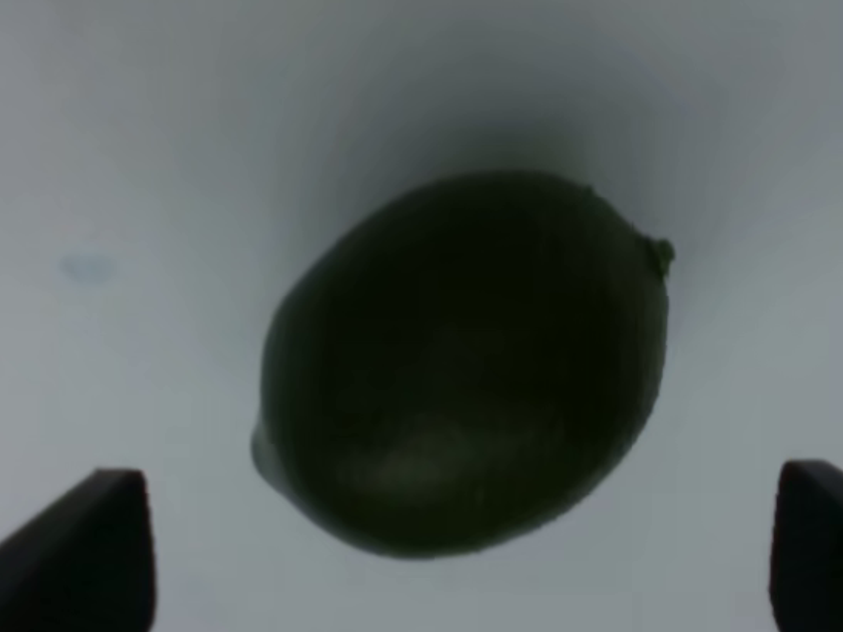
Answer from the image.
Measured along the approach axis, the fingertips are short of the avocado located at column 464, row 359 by 1.0 inches.
